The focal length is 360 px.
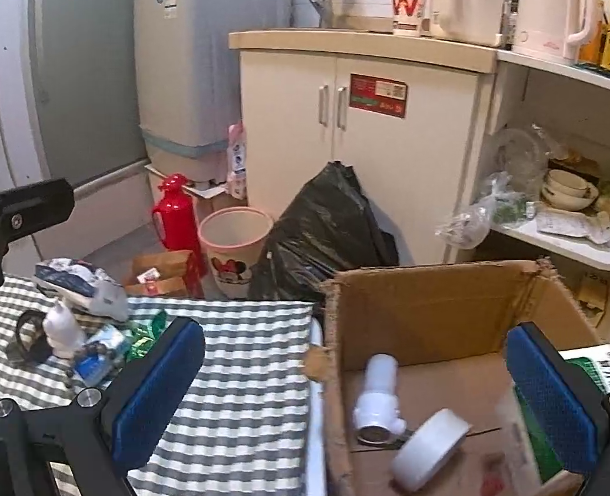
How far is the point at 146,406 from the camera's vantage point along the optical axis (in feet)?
0.259

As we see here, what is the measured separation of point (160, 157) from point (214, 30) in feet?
1.809

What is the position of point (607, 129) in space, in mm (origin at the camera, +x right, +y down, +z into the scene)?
(819, -313, 699)

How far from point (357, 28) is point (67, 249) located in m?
1.423

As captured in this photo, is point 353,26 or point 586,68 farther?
point 353,26

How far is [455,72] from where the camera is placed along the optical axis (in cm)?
58.9

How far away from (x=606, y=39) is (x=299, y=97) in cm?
78.4

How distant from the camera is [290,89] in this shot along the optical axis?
2.878 ft

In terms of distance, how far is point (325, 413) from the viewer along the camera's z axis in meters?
0.229

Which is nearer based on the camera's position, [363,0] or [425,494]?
[425,494]

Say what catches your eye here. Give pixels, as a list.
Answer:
- falling green box (533, 445)

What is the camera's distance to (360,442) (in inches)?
12.76

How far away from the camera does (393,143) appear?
0.759 m

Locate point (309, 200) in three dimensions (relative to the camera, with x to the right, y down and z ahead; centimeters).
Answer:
(1.1, -11.1, 86.0)

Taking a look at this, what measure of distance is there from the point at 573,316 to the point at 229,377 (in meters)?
0.340

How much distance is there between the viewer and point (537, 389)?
0.267 feet

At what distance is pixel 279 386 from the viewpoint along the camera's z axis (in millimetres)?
336

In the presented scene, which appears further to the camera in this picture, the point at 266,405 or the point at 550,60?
the point at 550,60
